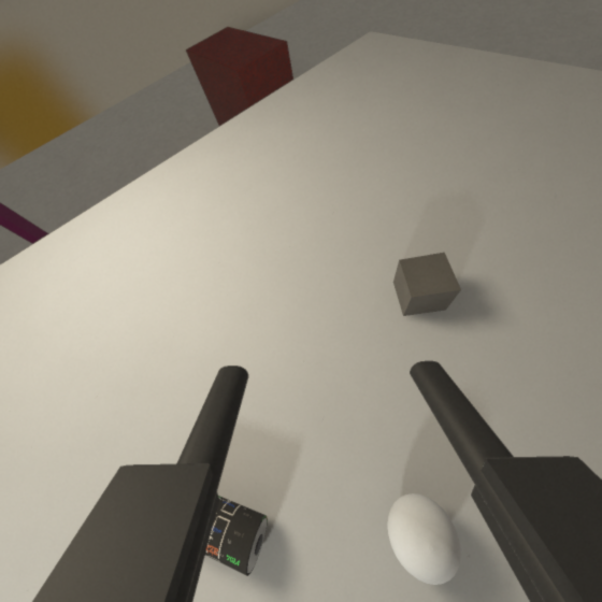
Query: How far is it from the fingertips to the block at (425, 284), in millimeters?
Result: 158 millimeters
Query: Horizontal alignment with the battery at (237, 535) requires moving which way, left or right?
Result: left
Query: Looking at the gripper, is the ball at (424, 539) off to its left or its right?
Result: right
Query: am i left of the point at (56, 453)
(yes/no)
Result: no
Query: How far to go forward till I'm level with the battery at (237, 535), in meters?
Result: 0.005 meters
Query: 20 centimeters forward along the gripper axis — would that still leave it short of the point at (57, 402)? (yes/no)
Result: no
